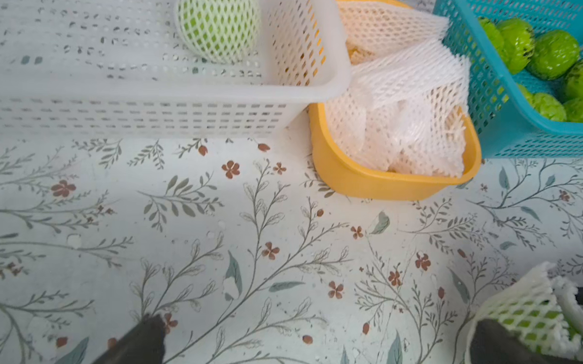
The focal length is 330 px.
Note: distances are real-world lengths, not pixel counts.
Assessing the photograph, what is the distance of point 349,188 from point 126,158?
19.1 centimetres

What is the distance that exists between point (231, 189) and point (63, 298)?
13.0 cm

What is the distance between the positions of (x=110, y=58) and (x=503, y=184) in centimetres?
44.2

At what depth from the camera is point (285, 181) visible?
0.308m

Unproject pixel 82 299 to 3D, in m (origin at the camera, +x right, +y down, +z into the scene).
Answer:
(-0.137, 0.072, 0.240)

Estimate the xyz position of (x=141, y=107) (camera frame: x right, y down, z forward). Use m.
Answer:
(-0.102, -0.049, 0.233)

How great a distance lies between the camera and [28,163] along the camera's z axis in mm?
272

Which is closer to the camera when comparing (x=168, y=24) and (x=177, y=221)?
(x=177, y=221)

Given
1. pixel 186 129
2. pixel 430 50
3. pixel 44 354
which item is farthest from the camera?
pixel 430 50

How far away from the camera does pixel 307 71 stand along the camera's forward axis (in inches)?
11.49

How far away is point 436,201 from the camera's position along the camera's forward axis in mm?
332

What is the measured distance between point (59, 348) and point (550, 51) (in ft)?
2.124

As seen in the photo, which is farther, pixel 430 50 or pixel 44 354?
pixel 430 50

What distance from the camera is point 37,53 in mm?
312

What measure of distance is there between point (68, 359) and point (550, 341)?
298mm

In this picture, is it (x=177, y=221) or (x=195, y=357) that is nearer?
(x=195, y=357)

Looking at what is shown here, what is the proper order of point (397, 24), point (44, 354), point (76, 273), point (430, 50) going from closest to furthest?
point (44, 354) → point (76, 273) → point (430, 50) → point (397, 24)

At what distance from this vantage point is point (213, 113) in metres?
0.251

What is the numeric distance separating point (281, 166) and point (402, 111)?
12.2cm

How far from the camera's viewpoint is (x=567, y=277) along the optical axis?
0.325 m

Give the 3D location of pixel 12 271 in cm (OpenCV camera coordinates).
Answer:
(-18.2, 5.4, 24.0)

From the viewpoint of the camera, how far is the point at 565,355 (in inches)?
7.49

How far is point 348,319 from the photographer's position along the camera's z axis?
26.6 centimetres
